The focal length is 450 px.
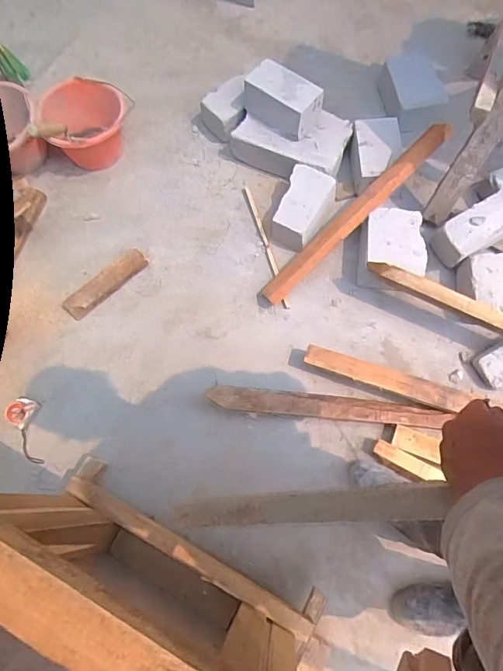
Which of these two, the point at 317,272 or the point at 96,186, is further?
the point at 96,186

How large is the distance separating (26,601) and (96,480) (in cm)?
66.4

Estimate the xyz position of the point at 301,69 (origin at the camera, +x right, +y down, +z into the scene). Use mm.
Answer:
(174, -923, 1569)

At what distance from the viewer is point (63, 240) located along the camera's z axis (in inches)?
53.39

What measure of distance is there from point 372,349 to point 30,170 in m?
1.182

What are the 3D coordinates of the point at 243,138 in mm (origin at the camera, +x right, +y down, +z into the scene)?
(-24, -589, 1353)

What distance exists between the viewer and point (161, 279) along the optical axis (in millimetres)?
1296

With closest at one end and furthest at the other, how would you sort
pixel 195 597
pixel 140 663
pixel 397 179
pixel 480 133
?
1. pixel 140 663
2. pixel 195 597
3. pixel 480 133
4. pixel 397 179

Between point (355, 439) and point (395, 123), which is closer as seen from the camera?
point (355, 439)

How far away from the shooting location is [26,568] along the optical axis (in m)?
0.381

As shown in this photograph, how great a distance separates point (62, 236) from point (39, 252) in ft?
0.268

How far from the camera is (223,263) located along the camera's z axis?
1.308m

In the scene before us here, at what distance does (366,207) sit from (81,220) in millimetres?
840

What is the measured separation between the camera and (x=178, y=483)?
1093 mm

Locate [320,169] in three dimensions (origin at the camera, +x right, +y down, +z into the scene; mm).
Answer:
(195, -471, 1285)

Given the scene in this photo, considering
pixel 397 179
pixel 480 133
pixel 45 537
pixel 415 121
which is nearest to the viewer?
pixel 45 537

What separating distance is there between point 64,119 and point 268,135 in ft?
2.267

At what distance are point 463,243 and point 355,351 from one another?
386 millimetres

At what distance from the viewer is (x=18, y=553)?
1.276 feet

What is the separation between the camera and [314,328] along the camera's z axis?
123.7 cm

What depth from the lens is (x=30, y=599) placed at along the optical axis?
375 mm

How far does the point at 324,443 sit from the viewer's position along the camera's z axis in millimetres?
1137
